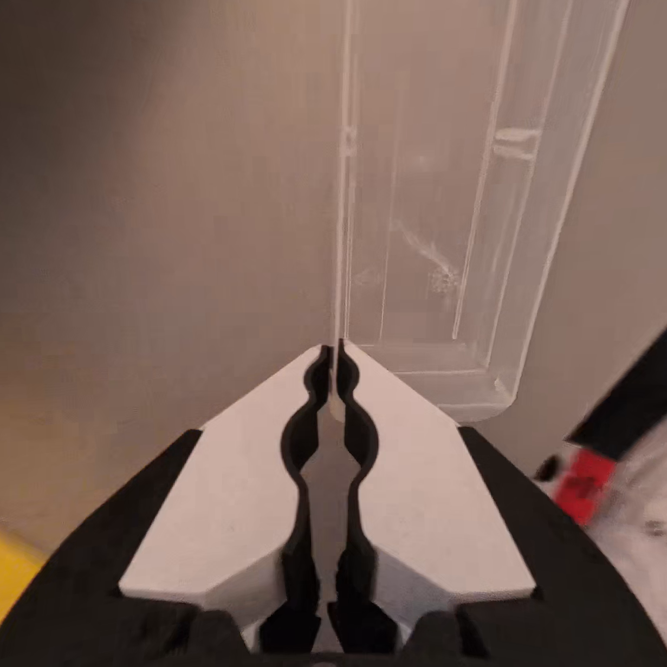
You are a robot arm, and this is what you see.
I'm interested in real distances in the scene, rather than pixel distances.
Give an estimate of the distance between the spot at (99,120) and the spot at (211,356). Roughly is fine.
Answer:
12 centimeters
Give an estimate of the distance between the spot at (405,45) and the spot at (413,479). Roughly is fine.
Answer:
21 centimeters
Give an estimate of the distance between the spot at (365,157) and the spot at (626,604). Roughly is fine.
Answer:
21 centimeters
how far away is the spot at (408,449) from the camera in this shot
Roughly is fine.
Answer:
9 centimeters
Ranking the spot at (405,45) and the spot at (413,479) by distance from the camera, which comes out farther?
Answer:
The spot at (405,45)
Say whether the spot at (99,120) is located less than 10 centimeters from the camera that shot this.
Answer:
No
Which lies at a shorter distance from the camera: the spot at (365,157) or the spot at (626,604)?
Answer:
The spot at (626,604)
Quick one: depth of the spot at (211,356)? Roughly is fine.
Answer:
23 centimeters
